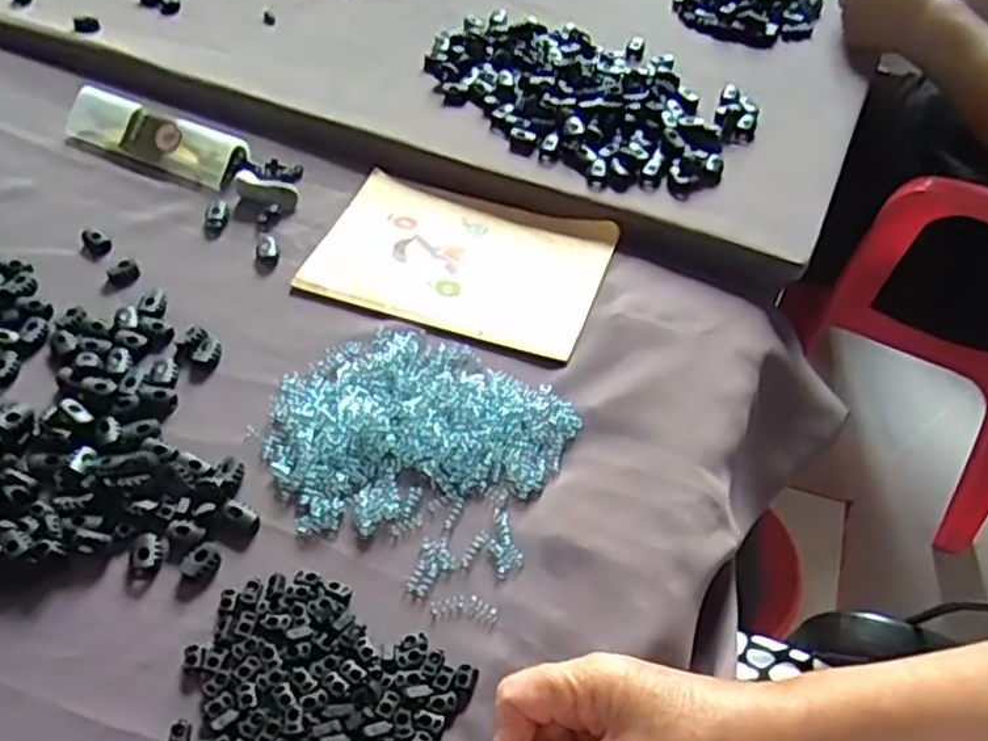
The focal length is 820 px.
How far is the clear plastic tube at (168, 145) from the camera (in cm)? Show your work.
Endpoints: (70, 108), (234, 165)
Actual size ≈ 14.1 cm
Size in the image = √((234 - 70)² + (165 - 108)²) = 174 px
Distance from the camera = focal length × actual size / size in the image = 820 × 14.1 / 174 = 66.4 cm
